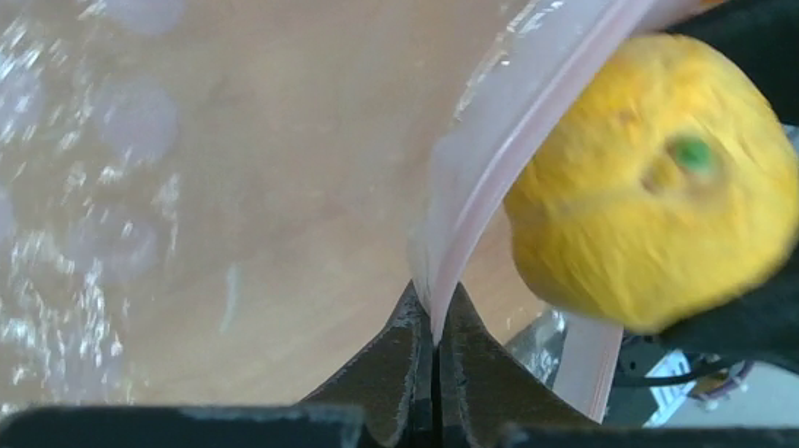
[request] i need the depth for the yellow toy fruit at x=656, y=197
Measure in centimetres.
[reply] 10.9
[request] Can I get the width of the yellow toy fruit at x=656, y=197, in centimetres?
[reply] 4.6
